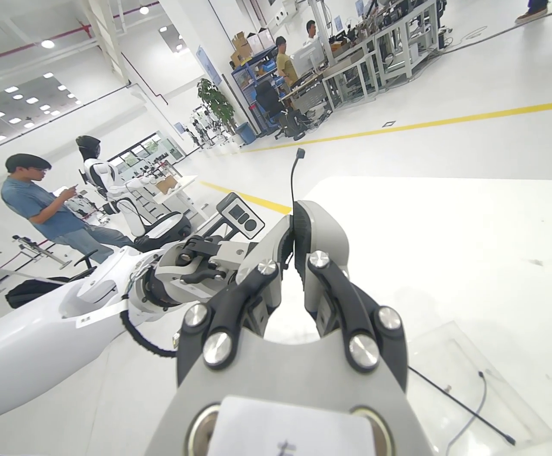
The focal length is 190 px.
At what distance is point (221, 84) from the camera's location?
473.3 cm

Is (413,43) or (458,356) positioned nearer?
(458,356)

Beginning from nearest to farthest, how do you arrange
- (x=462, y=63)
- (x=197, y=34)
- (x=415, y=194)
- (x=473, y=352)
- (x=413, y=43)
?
(x=473, y=352), (x=415, y=194), (x=462, y=63), (x=413, y=43), (x=197, y=34)

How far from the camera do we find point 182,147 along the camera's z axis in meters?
6.06

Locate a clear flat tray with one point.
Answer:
[460, 375]

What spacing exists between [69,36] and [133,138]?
2.43 metres

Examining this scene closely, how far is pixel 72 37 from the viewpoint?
4.55m

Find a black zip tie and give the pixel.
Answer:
[300,153]

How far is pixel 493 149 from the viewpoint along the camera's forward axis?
4.348ft

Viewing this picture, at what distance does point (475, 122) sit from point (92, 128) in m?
7.62

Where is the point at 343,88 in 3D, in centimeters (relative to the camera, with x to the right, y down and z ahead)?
(101.4, -251.0, 384.8)

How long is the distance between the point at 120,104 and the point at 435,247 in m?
7.68

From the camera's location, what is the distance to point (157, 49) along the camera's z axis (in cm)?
533.3

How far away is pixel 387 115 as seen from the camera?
255.7cm

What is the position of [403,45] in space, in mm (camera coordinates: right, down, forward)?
(1690, -2559, 2941)

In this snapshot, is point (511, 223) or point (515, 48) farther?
point (515, 48)

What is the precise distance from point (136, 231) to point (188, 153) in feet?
14.59

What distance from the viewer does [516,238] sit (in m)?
0.29

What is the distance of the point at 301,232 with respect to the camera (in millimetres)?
114
